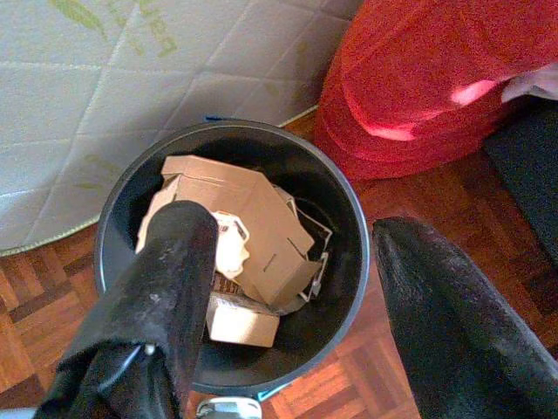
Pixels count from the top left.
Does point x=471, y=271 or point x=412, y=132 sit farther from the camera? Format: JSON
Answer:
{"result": "point x=412, y=132"}
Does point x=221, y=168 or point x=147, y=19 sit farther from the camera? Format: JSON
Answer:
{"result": "point x=221, y=168"}
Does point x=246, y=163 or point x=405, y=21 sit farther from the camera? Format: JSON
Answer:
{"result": "point x=246, y=163"}
